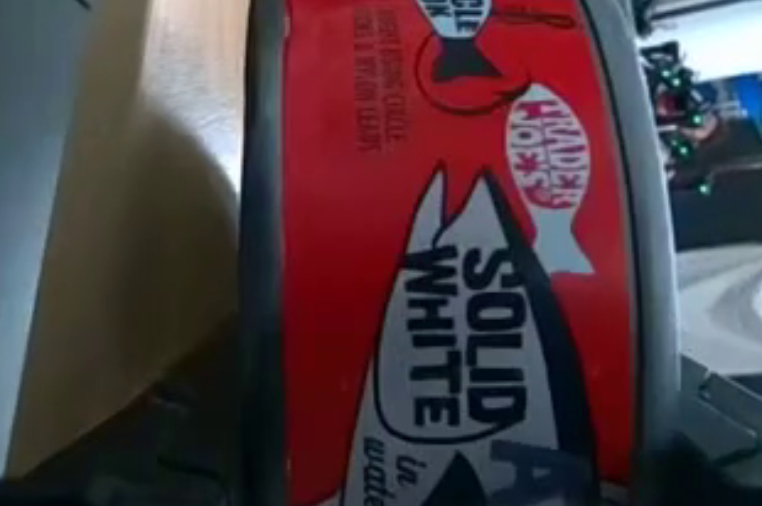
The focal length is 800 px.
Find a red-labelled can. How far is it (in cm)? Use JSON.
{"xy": [460, 293], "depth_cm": 6.8}
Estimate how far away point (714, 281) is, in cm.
454.6
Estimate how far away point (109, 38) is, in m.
0.123
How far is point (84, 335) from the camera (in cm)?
10.3
